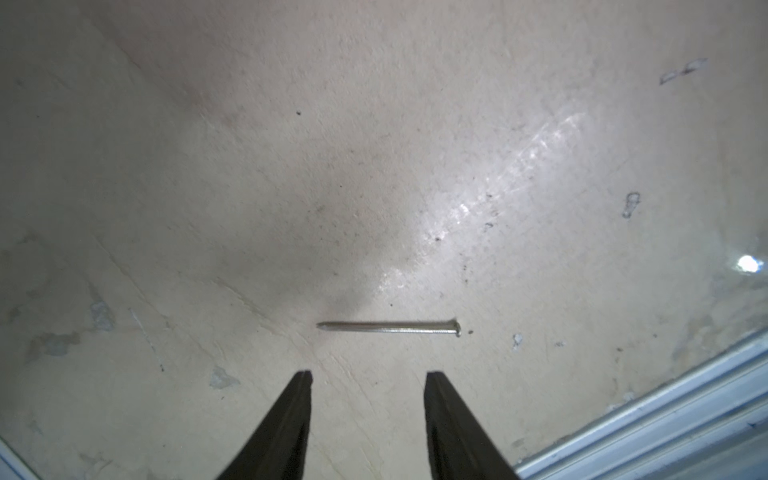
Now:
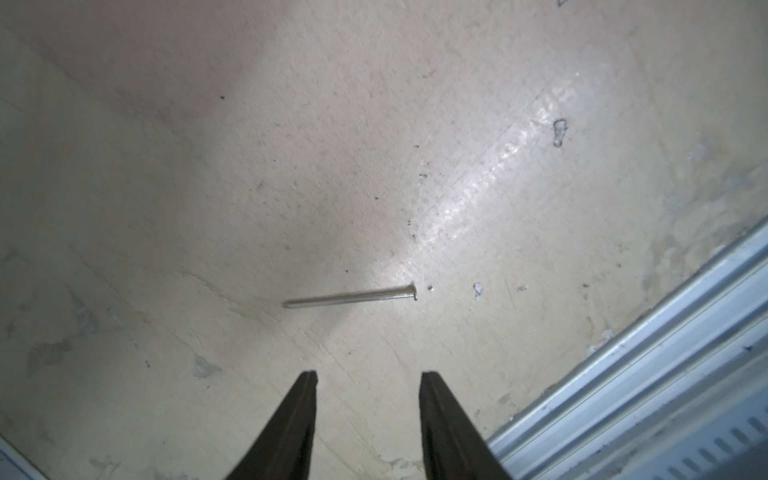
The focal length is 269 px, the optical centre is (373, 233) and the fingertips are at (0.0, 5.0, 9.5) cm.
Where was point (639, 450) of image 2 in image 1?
out of view
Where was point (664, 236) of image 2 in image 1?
[703, 315]
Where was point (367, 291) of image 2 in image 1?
[408, 322]
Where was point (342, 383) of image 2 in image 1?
[362, 410]
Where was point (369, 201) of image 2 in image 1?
[429, 241]
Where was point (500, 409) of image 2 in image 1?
[512, 451]
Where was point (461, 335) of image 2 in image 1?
[490, 379]
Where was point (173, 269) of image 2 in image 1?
[209, 278]
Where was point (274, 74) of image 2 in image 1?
[359, 99]
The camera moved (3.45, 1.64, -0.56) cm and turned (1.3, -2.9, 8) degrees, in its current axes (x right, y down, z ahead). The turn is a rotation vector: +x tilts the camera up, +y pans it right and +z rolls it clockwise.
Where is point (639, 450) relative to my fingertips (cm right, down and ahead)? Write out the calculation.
Match in image 1: out of view, so can't triangulate
Estimated depth: about 17.2 cm
Right of the camera: about 17.1 cm
Down from the camera: about 13.0 cm
Offset = (right, down, depth) - fingertips = (17.1, 13.0, 17.2) - (0.0, 5.0, 9.5) = (17.1, 8.0, 7.7) cm
Between the fingers? no
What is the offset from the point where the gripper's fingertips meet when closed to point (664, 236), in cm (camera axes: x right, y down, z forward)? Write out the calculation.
Match in image 1: (703, 315)
Lens distortion: small
With the camera's turn undone = (703, 315) rotated by (-1.3, 2.9, -8) degrees = (751, 276)
Disparity in x = 751 - 664 = 87 px
Pixels from centre = 751 - 373 = 378 px
Depth = (focal length * move right - pixels from centre * move ahead) / disparity = (269 * 3.45 - 378 * (-0.56)) / 87 = (928.05 - (-211.68)) / 87 = 1139.73 / 87 = 13.1 cm
Right of the camera = (x - centre x) * depth / focal length = (664 - 373) * 13.1 / 269 = 14.2 cm
Down from the camera = (y - centre y) * depth / focal length = (236 - 233) * 13.1 / 269 = 0.1 cm
Offset = (right, down, depth) - fingertips = (14.2, 0.1, 13.1) - (0.0, 5.0, 9.5) = (14.2, -4.9, 3.6) cm
Between the fingers? no
